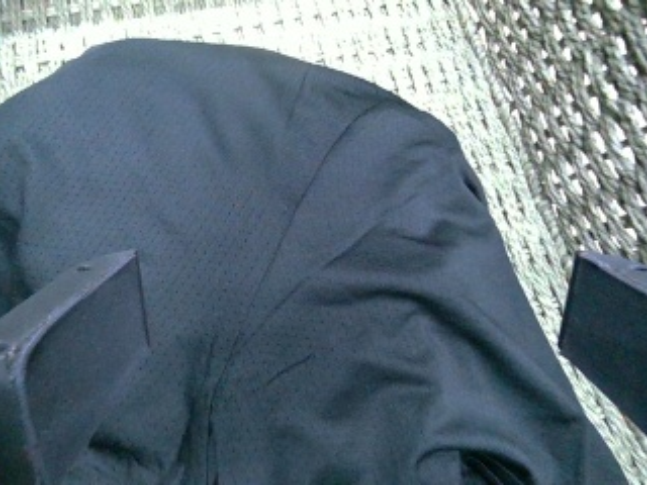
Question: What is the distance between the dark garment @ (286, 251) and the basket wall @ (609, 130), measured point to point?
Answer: Around 13 cm.

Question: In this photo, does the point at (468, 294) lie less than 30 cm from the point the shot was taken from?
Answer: yes

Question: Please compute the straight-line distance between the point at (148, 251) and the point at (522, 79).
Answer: Roughly 18 cm.

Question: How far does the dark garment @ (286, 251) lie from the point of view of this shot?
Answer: Somewhere near 15 cm.

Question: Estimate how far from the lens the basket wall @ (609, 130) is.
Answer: The depth is 17 cm.

